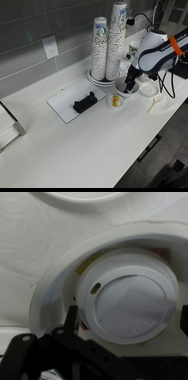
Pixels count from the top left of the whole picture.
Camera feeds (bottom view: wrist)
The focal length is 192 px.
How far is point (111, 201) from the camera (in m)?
0.142
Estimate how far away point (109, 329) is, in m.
0.170
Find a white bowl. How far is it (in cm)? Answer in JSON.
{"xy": [155, 227], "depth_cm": 10.3}
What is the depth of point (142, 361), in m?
0.092
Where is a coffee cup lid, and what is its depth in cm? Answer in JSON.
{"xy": [127, 301], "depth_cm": 15.7}
